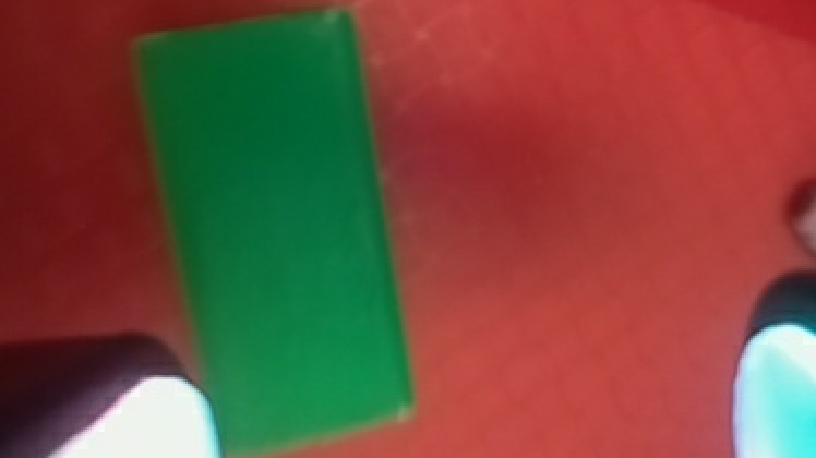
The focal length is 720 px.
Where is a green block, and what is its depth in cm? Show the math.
Position in the image: (273, 230)
Endpoints: (242, 22), (311, 442)
Span in pixels = sqrt((311 - 242)**2 + (442 - 22)**2) = 426 px
Actual span ~ 6.5 cm
Distance from the camera = focal length * actual span / span in pixels = 720 * 6.5 / 426 = 11.0 cm
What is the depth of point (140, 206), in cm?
10.9
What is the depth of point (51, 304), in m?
0.107
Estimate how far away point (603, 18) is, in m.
0.125
